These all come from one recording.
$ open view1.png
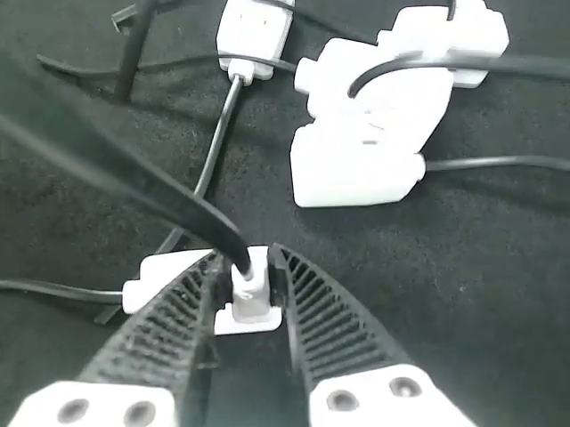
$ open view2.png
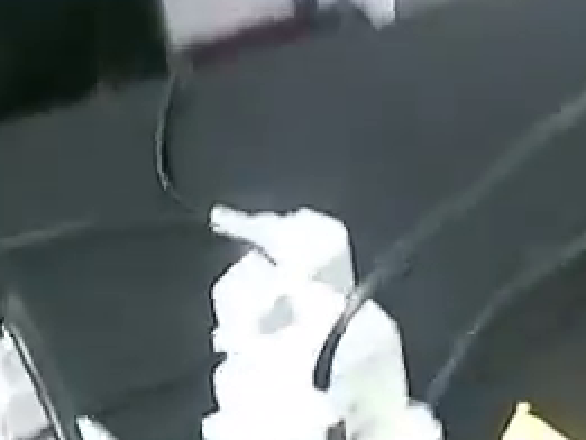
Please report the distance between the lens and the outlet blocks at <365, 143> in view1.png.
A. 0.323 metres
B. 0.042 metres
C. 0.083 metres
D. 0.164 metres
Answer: D
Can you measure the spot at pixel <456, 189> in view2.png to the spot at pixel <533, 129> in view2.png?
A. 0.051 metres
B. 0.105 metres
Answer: A
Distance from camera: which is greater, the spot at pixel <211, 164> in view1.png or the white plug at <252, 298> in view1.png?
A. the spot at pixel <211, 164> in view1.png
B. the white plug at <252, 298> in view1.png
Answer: A
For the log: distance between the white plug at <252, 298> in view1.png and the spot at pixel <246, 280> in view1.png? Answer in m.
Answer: 0.007 metres
